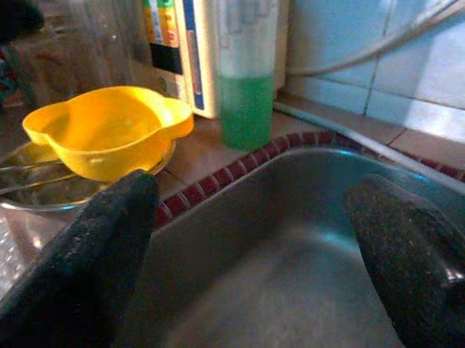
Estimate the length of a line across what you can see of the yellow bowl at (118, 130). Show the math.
Physical size ≈ 12.0 cm
Edges: (55, 150), (191, 108)
Size in pixels = √((191 - 55)² + (150 - 108)²) = 142 px
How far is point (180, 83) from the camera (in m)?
0.37
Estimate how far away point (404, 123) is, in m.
0.37
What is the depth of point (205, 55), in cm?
31.6
